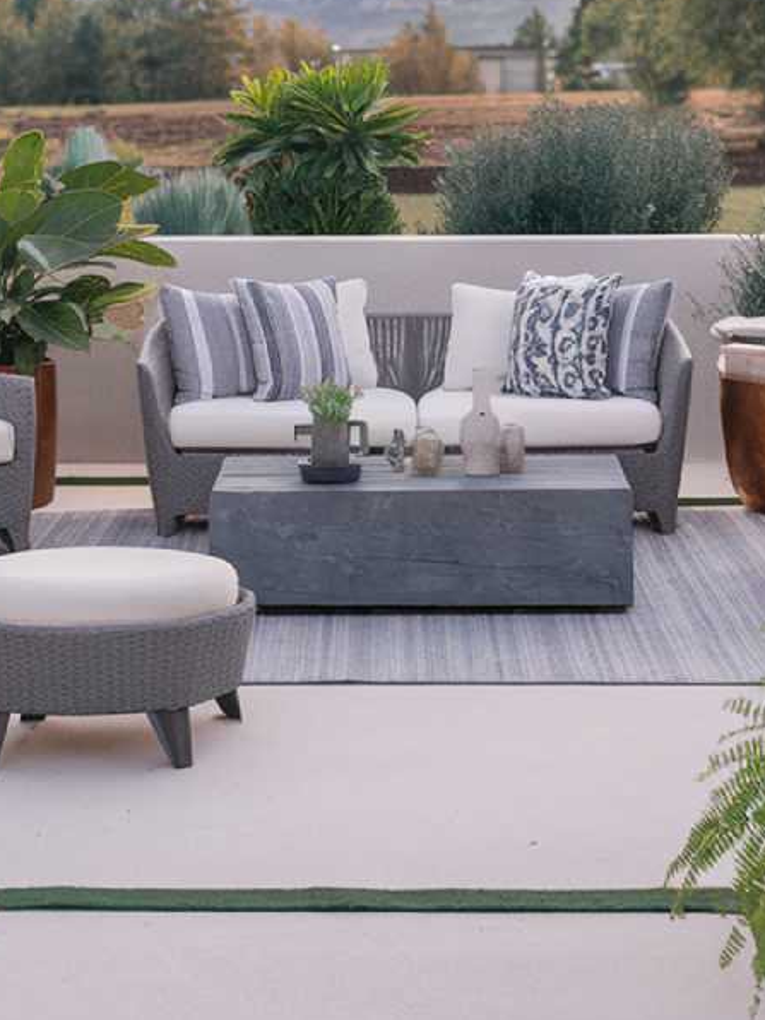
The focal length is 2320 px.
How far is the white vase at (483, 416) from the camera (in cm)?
667.6
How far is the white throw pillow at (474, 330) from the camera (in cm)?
789.8
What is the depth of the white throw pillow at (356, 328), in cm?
798.0
